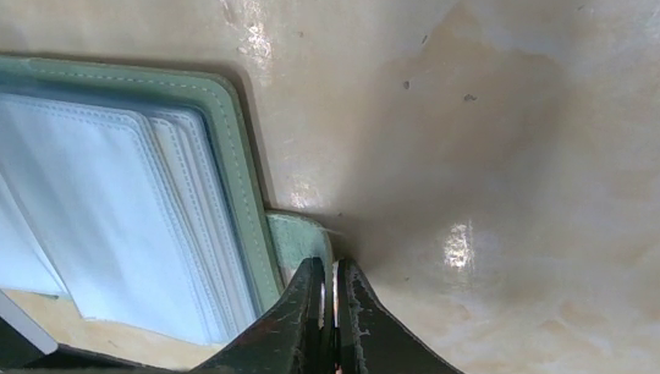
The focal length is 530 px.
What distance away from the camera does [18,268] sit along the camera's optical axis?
199 millimetres

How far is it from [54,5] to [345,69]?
0.072 meters

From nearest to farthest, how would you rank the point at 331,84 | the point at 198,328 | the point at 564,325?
1. the point at 331,84
2. the point at 564,325
3. the point at 198,328

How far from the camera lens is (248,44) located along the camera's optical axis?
0.114 meters

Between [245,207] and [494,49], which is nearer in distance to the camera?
[494,49]

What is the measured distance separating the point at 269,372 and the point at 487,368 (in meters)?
0.105

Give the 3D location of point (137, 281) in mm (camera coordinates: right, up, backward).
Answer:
(-63, -31, -174)

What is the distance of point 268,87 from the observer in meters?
0.119

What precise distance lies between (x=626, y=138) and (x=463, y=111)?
0.031 m

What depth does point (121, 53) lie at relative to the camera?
12.8 centimetres

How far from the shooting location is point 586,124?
0.324 ft

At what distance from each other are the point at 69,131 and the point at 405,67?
3.50 inches

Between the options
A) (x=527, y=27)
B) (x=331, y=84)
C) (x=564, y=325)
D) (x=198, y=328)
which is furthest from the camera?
(x=198, y=328)

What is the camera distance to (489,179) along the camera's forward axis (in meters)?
0.114

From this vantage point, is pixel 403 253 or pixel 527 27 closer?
pixel 527 27

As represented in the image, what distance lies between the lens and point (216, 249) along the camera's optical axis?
14.9 centimetres

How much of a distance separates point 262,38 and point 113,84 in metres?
0.043

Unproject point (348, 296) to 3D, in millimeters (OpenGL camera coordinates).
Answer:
(4, -23, -111)

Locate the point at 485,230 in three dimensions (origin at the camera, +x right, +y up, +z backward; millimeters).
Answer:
(37, -10, -123)

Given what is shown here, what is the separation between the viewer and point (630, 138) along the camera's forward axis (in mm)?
97

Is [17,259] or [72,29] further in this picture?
[17,259]

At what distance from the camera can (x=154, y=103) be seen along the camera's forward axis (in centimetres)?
12.7

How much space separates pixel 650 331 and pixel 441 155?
0.070 m
